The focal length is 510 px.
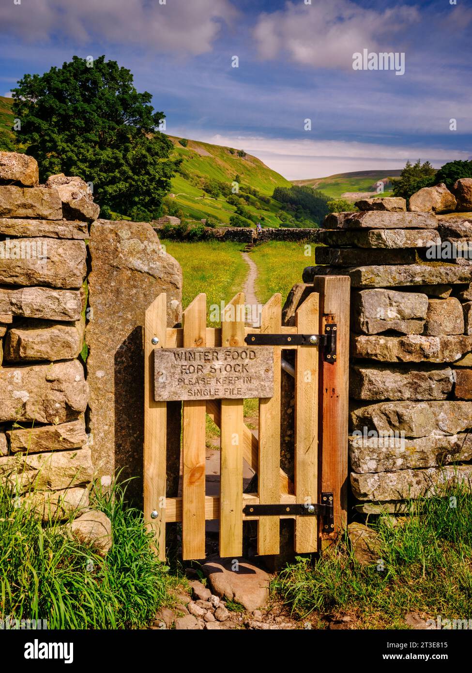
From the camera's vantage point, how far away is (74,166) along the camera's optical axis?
35.0 meters

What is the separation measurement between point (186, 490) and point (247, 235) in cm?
3612

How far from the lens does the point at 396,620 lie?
11.4ft

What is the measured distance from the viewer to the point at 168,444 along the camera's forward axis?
4262 millimetres

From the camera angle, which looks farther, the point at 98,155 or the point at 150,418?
the point at 98,155

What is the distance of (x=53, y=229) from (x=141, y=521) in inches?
90.1

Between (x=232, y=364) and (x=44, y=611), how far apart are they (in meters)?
2.01

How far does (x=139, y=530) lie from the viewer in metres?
3.85

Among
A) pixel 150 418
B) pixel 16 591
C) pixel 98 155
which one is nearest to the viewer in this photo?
pixel 16 591

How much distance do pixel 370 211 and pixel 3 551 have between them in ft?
11.8

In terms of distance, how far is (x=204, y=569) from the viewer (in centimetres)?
428

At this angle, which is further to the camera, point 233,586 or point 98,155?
point 98,155

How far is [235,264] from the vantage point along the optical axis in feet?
82.9

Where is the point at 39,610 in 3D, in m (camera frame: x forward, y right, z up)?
(3.12, -1.20, -1.68)

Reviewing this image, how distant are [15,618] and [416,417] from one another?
3189 mm

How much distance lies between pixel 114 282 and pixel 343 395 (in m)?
2.06

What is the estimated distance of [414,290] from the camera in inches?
169

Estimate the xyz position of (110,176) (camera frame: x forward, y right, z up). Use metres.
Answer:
(36.38, -8.97, 11.37)

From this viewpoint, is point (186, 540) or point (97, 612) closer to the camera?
point (97, 612)

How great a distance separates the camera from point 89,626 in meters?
3.20

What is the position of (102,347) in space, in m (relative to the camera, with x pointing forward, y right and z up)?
(4.08, -1.07, -0.09)

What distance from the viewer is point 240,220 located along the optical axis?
202 ft

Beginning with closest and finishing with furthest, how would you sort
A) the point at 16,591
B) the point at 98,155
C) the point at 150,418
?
the point at 16,591 → the point at 150,418 → the point at 98,155
